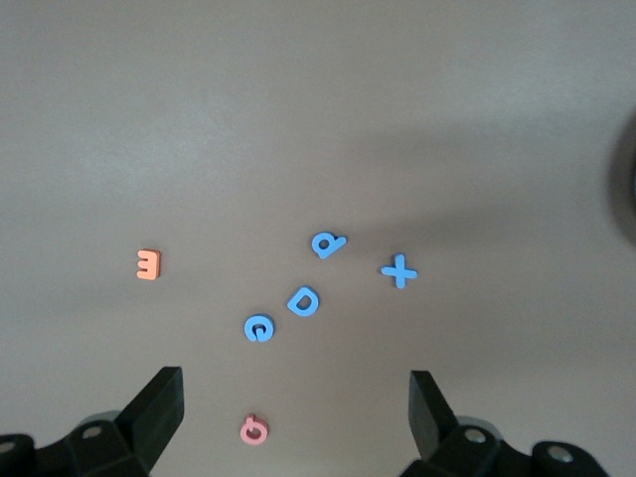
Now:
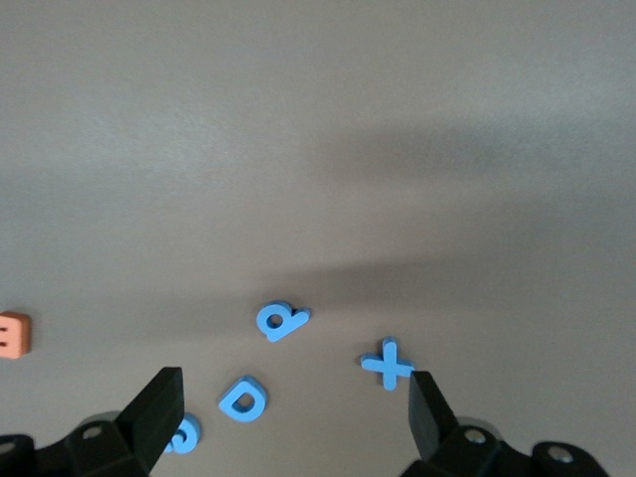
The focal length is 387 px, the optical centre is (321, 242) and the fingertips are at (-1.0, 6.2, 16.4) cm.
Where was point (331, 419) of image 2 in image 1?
[363, 312]
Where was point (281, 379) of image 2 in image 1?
[329, 284]
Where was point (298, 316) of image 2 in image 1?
[339, 240]
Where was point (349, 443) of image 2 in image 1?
[375, 329]
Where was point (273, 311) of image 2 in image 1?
[323, 237]
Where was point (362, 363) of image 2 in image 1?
[381, 270]
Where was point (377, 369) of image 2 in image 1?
[391, 273]
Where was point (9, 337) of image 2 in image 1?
[148, 265]
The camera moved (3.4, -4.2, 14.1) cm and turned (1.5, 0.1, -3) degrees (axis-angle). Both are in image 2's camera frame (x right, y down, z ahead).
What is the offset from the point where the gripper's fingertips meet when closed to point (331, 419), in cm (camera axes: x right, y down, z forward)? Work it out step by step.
Match in image 1: (363, 312)
Lens distortion: small
With the camera's turn undone = (363, 312) rotated by (-1.5, -0.1, 3) degrees = (359, 325)
Parallax in y = 325 - 419 = -94 px
Pixels from centre = 325 - 242 = 83 px
Depth = (focal length × move down - pixels from centre × move ahead) / parallax = (387 × (-4.2) - 83 × 14.1) / (-94) = (-1625.4 - 1170.3) / (-94) = -2795.7 / (-94) = 29.7 cm
Right of the camera ≈ 0.8 cm
Down from the camera ≈ 13.8 cm
From the fingertips = (right, down, depth) - fingertips = (0.8, 13.8, 29.7) - (-1.0, 6.2, 16.4) = (1.8, 7.6, 13.3) cm
Between the fingers? no
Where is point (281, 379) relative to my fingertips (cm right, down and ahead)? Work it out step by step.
Match in image 1: (329, 284)
Lens distortion: small
With the camera's turn undone = (329, 284) rotated by (-1.5, -0.1, 3) degrees = (326, 295)
Parallax in y = 295 - 379 = -84 px
Pixels from centre = 295 - 242 = 53 px
Depth = (focal length × move down - pixels from centre × move ahead) / parallax = (387 × (-4.2) - 53 × 14.1) / (-84) = (-1625.4 - 747.3) / (-84) = -2372.7 / (-84) = 28.2 cm
Right of the camera = (x - centre x) × depth / focal length = (281 - 321) × 28.2 / 387 = -2.9 cm
Down from the camera = (y - centre y) × depth / focal length = (379 - 242) × 28.2 / 387 = 10.0 cm
From the fingertips = (right, down, depth) - fingertips = (-2.9, 10.0, 28.2) - (-1.0, 6.2, 16.4) = (-1.9, 3.8, 11.8) cm
Between the fingers? no
